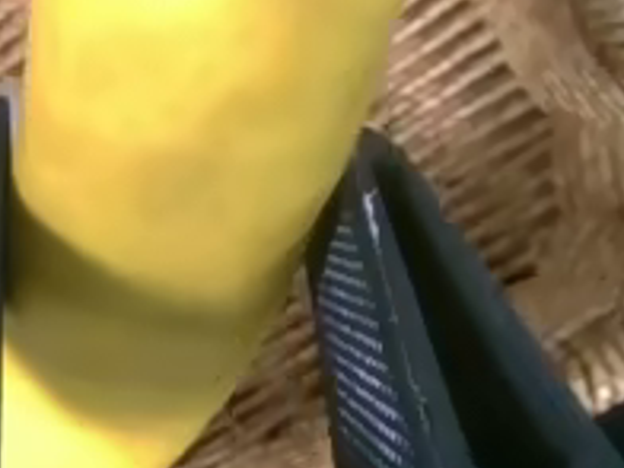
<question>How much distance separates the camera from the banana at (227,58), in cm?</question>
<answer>9.7cm</answer>
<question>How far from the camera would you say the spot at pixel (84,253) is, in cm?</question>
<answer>11.5cm</answer>
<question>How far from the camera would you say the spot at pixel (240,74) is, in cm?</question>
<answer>9.8cm</answer>
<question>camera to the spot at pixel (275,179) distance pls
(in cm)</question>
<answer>10.9cm</answer>
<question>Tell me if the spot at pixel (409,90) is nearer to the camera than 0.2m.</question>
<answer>no</answer>
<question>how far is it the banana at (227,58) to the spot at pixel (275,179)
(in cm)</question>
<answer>1.6cm</answer>
